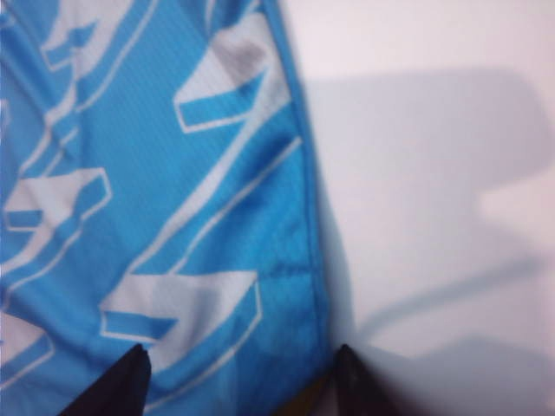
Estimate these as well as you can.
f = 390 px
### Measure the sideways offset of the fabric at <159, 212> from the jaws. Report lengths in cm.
left 3.7

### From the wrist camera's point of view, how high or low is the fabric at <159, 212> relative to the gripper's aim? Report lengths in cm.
up 0.5

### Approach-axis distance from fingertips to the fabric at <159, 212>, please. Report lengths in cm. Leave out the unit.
5.9

